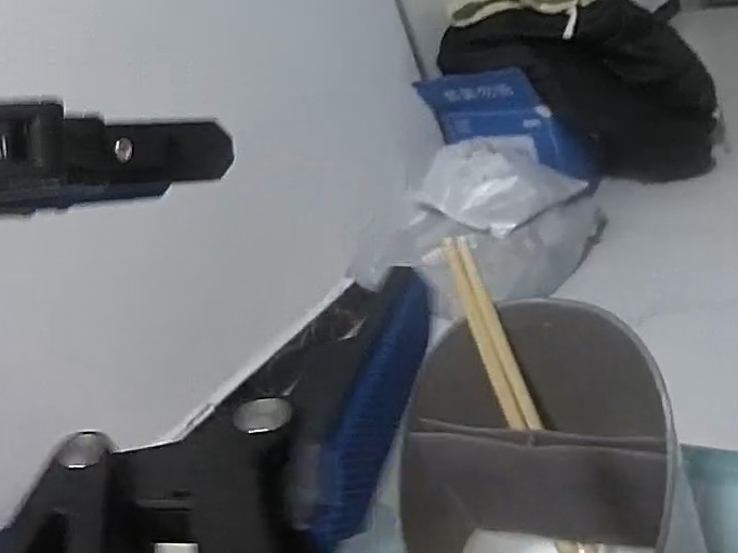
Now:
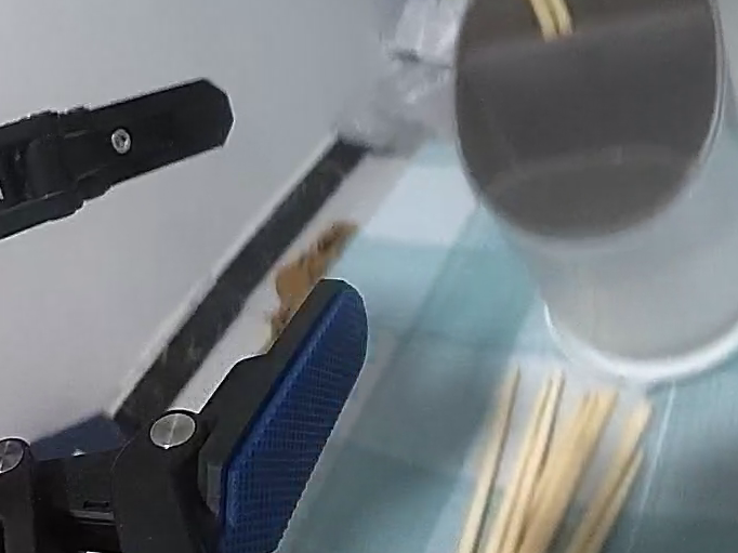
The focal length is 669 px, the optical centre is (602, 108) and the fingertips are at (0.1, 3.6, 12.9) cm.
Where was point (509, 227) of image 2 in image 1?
out of view
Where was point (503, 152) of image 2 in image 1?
[456, 510]
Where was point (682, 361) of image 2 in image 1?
out of view
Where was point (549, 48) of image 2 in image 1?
[506, 441]
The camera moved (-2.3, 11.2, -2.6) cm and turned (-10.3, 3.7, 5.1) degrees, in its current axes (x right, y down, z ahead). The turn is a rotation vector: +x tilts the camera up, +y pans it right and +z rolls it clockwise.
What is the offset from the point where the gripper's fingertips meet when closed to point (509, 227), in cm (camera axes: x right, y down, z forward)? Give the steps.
Same point in image 1: out of view, so can't triangulate
Depth by eye ~ 24.2 cm
Right of the camera = (x - centre x) * depth / focal length = (509 - 602) * 24.2 / 669 = -3.4 cm
Down from the camera = (y - centre y) * depth / focal length = (227 - 108) * 24.2 / 669 = 4.3 cm
From the fingertips = (right, down, depth) - fingertips = (-3.4, 4.3, 24.2) - (0.1, 3.6, 12.9) = (-3.5, 0.7, 11.3) cm
If I closed now, would that point be between the fingertips? no
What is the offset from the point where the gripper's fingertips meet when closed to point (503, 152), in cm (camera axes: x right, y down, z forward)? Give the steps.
Same point in image 1: (456, 510)
Lens distortion: too large to triangulate
Depth by eye ~ 28.2 cm
Right of the camera = (x - centre x) * depth / focal length = (503 - 602) * 28.2 / 669 = -4.2 cm
Down from the camera = (y - centre y) * depth / focal length = (152 - 108) * 28.2 / 669 = 1.9 cm
From the fingertips = (right, down, depth) - fingertips = (-4.2, 1.9, 28.2) - (0.1, 3.6, 12.9) = (-4.3, -1.7, 15.3) cm
If I closed now, would that point be between the fingertips? no
